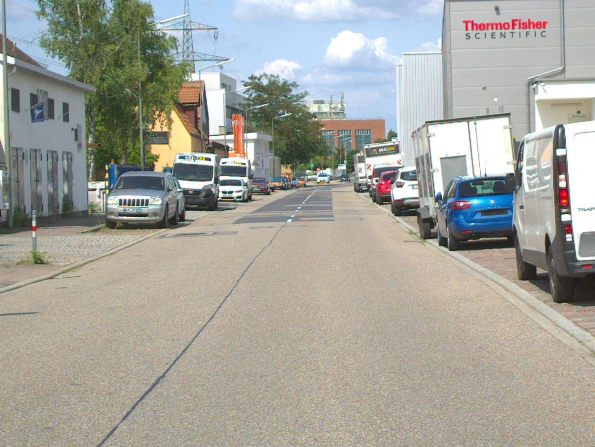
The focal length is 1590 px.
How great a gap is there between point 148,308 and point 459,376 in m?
7.15

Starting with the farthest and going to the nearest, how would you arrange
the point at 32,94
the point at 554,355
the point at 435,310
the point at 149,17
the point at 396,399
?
the point at 149,17 → the point at 32,94 → the point at 435,310 → the point at 554,355 → the point at 396,399

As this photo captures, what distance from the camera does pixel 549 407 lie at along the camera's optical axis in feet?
34.0

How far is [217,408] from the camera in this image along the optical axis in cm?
1033

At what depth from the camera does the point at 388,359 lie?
42.0 feet

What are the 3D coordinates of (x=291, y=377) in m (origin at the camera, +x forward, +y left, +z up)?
(11.74, 0.04, -1.12)

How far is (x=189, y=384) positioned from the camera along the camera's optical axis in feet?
37.6

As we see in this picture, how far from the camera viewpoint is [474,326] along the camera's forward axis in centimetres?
1565

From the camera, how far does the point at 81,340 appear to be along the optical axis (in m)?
14.9

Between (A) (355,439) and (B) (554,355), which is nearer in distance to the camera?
(A) (355,439)

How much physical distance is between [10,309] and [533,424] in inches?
418

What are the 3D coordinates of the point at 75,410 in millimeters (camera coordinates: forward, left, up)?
(10354, 1440, -1198)

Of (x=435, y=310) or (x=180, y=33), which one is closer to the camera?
(x=435, y=310)

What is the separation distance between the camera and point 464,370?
12257 millimetres

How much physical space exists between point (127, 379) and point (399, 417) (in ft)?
8.85

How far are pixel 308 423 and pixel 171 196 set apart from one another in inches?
1515

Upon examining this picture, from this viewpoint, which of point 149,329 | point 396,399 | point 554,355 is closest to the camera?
point 396,399

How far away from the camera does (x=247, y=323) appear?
1587 centimetres

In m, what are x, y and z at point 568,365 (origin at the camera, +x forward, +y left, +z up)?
(12.47, -2.12, -1.11)

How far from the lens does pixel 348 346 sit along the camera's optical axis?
1386 cm

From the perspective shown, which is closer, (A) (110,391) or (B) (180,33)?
(A) (110,391)

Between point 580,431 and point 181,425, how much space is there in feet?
7.74

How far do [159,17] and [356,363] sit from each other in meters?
63.5
